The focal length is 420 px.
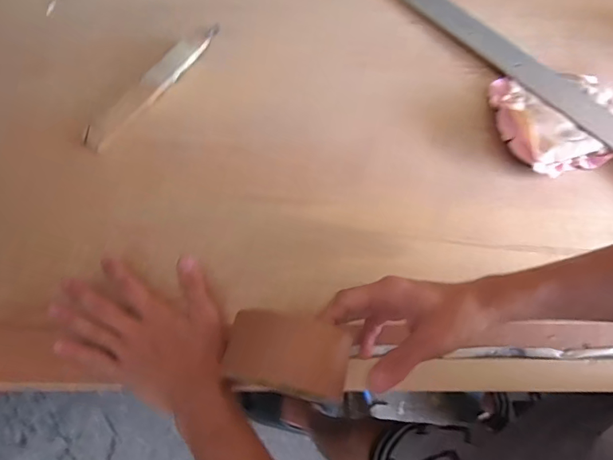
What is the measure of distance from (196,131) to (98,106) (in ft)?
0.38

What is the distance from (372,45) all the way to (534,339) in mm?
370

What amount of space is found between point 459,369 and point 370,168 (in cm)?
22.0

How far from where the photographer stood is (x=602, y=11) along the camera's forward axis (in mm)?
542

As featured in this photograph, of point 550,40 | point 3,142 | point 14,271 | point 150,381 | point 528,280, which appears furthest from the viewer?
point 550,40

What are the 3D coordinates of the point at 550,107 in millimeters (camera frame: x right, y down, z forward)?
(279, -140, 482)

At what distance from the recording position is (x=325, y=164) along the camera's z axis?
46.3cm

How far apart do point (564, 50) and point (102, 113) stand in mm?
552

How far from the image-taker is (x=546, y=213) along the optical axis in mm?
455

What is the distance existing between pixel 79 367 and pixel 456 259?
1.211 ft

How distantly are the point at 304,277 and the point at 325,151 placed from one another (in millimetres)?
143

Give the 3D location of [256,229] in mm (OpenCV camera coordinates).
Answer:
(-52, 0, 439)

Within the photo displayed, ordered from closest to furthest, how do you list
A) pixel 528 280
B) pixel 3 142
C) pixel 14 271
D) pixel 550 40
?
pixel 528 280
pixel 14 271
pixel 3 142
pixel 550 40

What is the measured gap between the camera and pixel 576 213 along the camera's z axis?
457 millimetres

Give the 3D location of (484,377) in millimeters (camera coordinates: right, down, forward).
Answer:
(166, 138, 394)

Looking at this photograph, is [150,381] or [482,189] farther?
[482,189]

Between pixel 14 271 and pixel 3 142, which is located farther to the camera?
pixel 3 142

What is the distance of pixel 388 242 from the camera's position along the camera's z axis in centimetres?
43.9

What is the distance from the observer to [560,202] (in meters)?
0.46

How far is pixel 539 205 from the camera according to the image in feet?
1.50

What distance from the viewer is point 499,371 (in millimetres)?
397

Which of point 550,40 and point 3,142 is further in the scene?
point 550,40

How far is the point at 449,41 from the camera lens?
51.4 cm
